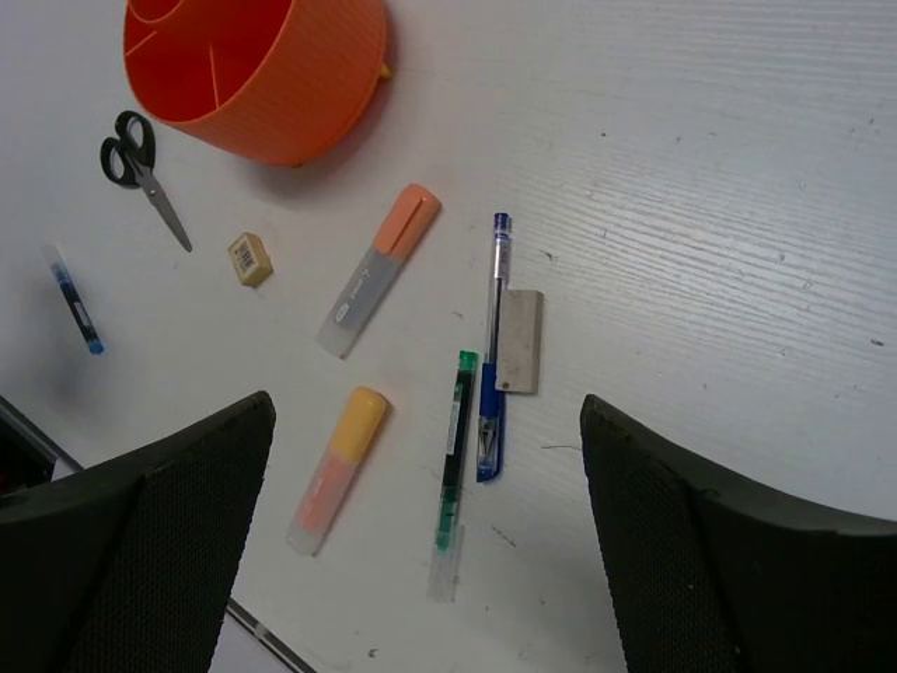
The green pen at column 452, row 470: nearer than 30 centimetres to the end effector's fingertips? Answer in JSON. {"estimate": true}
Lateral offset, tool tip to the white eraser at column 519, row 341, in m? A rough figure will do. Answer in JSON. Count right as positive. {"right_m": 0.04}
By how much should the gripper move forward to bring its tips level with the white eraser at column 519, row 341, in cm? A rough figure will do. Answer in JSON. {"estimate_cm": 10}
